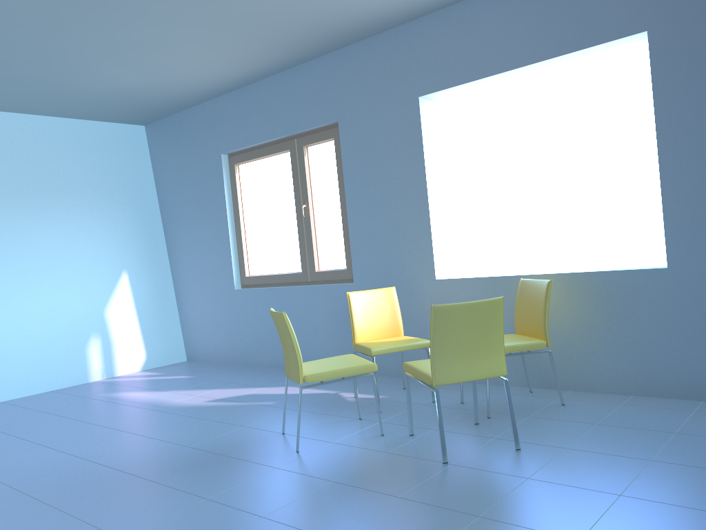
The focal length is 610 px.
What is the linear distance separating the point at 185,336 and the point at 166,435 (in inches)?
111

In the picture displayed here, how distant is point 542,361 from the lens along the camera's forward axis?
3.78 meters

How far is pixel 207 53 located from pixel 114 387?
288 centimetres

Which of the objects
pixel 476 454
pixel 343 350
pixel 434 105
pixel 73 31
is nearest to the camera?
pixel 476 454

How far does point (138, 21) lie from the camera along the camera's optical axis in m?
3.76

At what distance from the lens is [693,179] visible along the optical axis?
316 centimetres

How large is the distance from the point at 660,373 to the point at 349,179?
251 centimetres

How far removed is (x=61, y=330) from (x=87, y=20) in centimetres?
290

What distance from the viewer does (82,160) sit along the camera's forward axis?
19.4 feet

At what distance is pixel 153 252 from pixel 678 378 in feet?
16.1

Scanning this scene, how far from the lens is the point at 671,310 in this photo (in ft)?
10.8

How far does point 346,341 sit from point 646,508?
2.97 m

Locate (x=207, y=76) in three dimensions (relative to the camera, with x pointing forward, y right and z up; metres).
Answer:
(5.02, -1.19, 1.54)

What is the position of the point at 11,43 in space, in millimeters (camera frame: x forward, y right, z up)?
(3925, -2193, 1419)

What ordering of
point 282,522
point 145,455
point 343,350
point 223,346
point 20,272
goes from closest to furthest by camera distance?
point 282,522
point 145,455
point 343,350
point 20,272
point 223,346

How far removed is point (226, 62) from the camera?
4.70 metres

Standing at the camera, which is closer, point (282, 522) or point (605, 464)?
point (282, 522)

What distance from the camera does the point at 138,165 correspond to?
250 inches

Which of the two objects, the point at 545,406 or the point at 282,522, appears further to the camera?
the point at 545,406

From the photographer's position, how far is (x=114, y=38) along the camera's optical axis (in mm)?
4012

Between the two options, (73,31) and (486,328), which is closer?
(486,328)

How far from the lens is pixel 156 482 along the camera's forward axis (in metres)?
2.80

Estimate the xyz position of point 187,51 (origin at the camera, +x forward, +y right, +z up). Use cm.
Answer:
(438, -119, 153)
